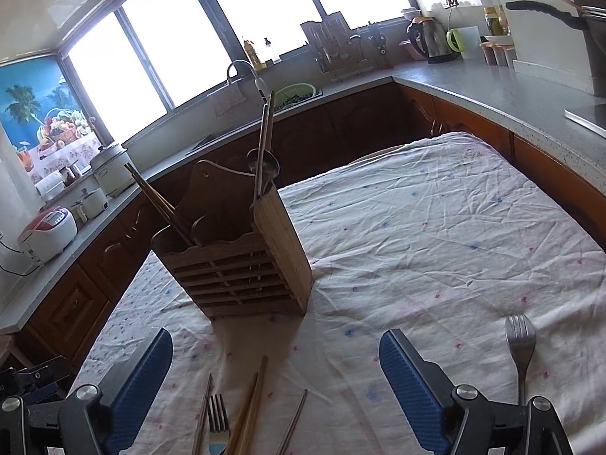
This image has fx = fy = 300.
> What would you say the width of the wooden holder near (249, 265) is?
[A] 19.0 centimetres [B] 41.5 centimetres
A
> Which is farther from the spot the photo was taken from, the fork near (519, 331) or the wooden holder near (249, 265)?
[A] the wooden holder [B] the fork
A
